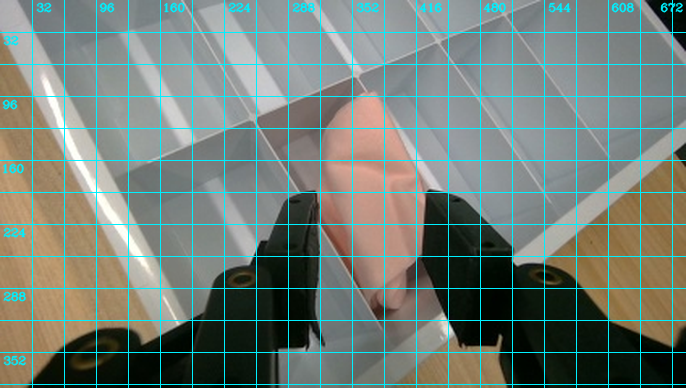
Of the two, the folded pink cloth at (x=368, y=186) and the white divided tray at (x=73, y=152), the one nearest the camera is the white divided tray.
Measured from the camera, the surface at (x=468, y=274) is 7.1 centimetres away.
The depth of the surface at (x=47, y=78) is 12.0 centimetres.
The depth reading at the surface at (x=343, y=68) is 19.1 centimetres.
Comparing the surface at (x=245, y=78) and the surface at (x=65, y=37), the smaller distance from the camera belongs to the surface at (x=65, y=37).
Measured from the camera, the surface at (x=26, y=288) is 16.9 centimetres away.
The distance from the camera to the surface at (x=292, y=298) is 7.3 centimetres.
